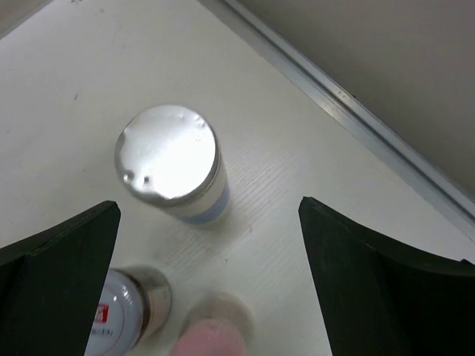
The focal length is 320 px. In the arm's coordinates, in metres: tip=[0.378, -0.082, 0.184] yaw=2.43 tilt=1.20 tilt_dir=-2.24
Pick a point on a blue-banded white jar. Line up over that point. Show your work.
Blue-banded white jar: pixel (173, 165)
Going straight down, the gripper lands at: (234, 239)
Error right in the image ≈ -0.019 m
Error up in the image ≈ 0.024 m
Image right, in the arm's axes = (cos(yaw), sin(yaw)) = (cos(2.43), sin(2.43)) = (-0.757, 0.653)
Image up, in the arm's axes = (-sin(yaw), cos(yaw)) = (-0.653, -0.757)
Move = error right * image right + error up * image up = -0.019 * (-0.757, 0.653) + 0.024 * (-0.653, -0.757) = (-0.001, -0.031) m
New position = tip + move = (0.378, -0.082) + (-0.001, -0.031) = (0.377, -0.113) m
Distance to move = sqrt((-0.001)^2 + (-0.031)^2) = 0.031 m
Lined up already (within 0.02 m)? 0.031 >= 0.02, so no
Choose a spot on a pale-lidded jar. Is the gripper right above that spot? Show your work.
Pale-lidded jar: pixel (125, 314)
Going straight down, the gripper lands at: (234, 239)
Error right in the image ≈ -0.065 m
Error up in the image ≈ -0.055 m
Image right, in the arm's axes = (cos(yaw), sin(yaw)) = (cos(2.43), sin(2.43)) = (-0.757, 0.653)
Image up, in the arm's axes = (-sin(yaw), cos(yaw)) = (-0.653, -0.757)
Move = error right * image right + error up * image up = -0.065 * (-0.757, 0.653) + (-0.055) * (-0.653, -0.757) = (0.085, -0.001) m
New position = tip + move = (0.378, -0.082) + (0.085, -0.001) = (0.463, -0.083) m
Distance to move = sqrt(0.085^2 + (-0.001)^2) = 0.085 m
Lined up (within 0.02 m)? 0.085 >= 0.02, so no
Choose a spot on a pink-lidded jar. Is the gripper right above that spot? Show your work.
Pink-lidded jar: pixel (213, 338)
Going straight down, the gripper lands at: (234, 239)
Error right in the image ≈ -0.006 m
Error up in the image ≈ -0.066 m
Image right, in the arm's axes = (cos(yaw), sin(yaw)) = (cos(2.43), sin(2.43)) = (-0.757, 0.653)
Image up, in the arm's axes = (-sin(yaw), cos(yaw)) = (-0.653, -0.757)
Move = error right * image right + error up * image up = -0.006 * (-0.757, 0.653) + (-0.066) * (-0.653, -0.757) = (0.048, 0.046) m
New position = tip + move = (0.378, -0.082) + (0.048, 0.046) = (0.426, -0.036) m
Distance to move = sqrt(0.048^2 + 0.046^2) = 0.066 m
Lined up (within 0.02 m)? 0.066 >= 0.02, so no
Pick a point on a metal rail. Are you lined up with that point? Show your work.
Metal rail: pixel (338, 98)
Going straight down, the gripper lands at: (234, 239)
Error right in the image ≈ 0.119 m
Error up in the image ≈ 0.150 m
Image right, in the arm's axes = (cos(yaw), sin(yaw)) = (cos(2.43), sin(2.43)) = (-0.757, 0.653)
Image up, in the arm's axes = (-sin(yaw), cos(yaw)) = (-0.653, -0.757)
Move = error right * image right + error up * image up = 0.119 * (-0.757, 0.653) + 0.150 * (-0.653, -0.757) = (-0.188, -0.036) m
New position = tip + move = (0.378, -0.082) + (-0.188, -0.036) = (0.190, -0.118) m
Distance to move = sqrt((-0.188)^2 + (-0.036)^2) = 0.191 m
Lined up (within 0.02 m)? 0.191 >= 0.02, so no
